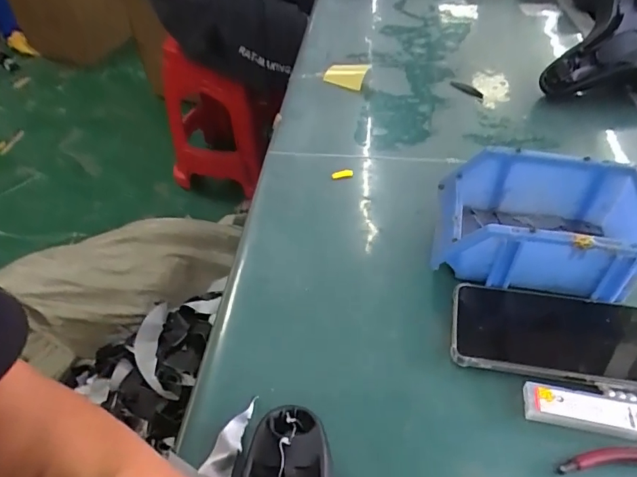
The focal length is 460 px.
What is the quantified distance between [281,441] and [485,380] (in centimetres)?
16.9

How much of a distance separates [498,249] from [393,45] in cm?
63.1

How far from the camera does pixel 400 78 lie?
0.747m

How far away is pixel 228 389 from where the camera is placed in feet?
1.278

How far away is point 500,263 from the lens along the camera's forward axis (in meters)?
0.386

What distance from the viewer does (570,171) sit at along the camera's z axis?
42.6cm

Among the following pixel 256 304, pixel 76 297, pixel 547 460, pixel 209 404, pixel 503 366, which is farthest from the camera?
pixel 76 297

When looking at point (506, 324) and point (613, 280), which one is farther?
point (506, 324)

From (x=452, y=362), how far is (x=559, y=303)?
119mm

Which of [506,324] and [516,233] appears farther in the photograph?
[506,324]

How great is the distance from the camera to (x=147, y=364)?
87.0cm

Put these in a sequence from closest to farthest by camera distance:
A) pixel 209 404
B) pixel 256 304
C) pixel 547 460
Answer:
pixel 547 460 → pixel 209 404 → pixel 256 304

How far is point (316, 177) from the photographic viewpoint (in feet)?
1.762

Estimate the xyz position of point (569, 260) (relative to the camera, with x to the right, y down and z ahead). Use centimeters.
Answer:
(20.8, 1.8, 37.0)

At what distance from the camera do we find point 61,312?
86.7cm

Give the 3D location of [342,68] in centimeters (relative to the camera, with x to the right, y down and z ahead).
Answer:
(3.7, -26.4, 71.1)

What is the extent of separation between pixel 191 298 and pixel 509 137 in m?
0.661

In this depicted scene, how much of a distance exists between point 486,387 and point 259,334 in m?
0.197

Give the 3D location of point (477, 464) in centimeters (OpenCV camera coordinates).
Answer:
(10.8, 15.4, 30.7)

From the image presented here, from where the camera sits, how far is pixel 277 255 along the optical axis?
46.0 cm

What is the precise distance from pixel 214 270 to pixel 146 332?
18.8 centimetres

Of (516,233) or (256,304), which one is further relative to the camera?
(256,304)

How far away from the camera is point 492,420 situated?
330 mm
